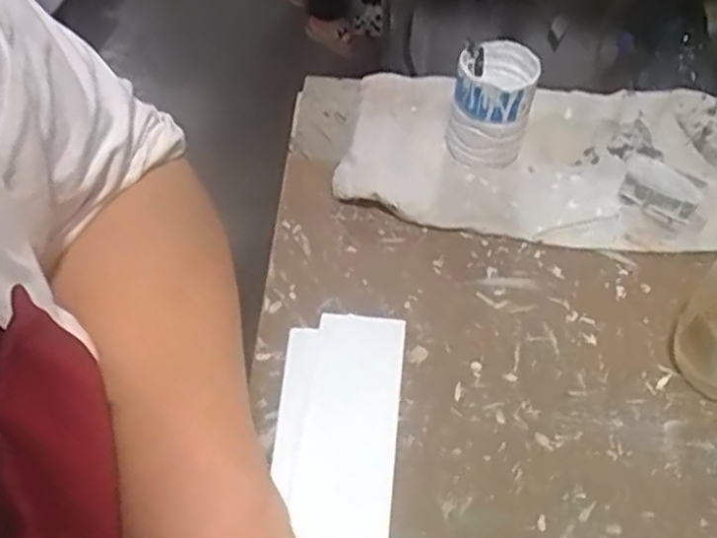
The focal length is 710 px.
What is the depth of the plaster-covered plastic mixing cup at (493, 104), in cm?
59.7
